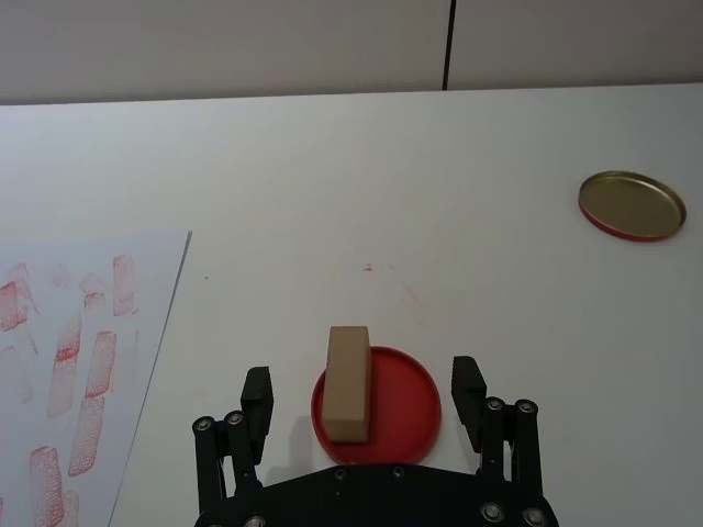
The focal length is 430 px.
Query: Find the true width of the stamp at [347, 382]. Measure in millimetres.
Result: 20
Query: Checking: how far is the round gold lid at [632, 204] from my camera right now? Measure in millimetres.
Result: 283
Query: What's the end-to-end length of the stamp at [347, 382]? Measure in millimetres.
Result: 53
